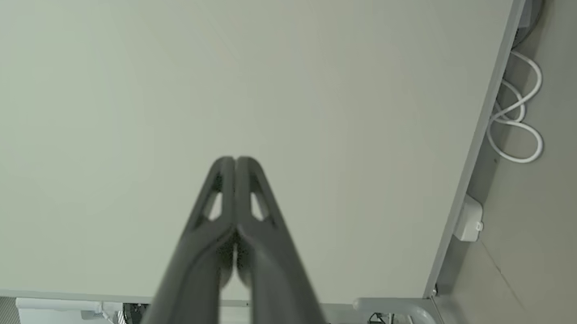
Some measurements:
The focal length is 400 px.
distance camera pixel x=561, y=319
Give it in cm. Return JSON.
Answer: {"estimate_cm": 70.4}
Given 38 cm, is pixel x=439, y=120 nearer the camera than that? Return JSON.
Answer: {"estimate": false}
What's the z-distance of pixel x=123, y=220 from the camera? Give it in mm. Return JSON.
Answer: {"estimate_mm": 845}
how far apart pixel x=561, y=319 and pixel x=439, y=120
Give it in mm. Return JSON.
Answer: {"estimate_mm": 388}
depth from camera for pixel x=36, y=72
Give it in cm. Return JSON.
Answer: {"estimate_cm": 65.9}
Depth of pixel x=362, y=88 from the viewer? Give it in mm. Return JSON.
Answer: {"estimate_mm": 743}
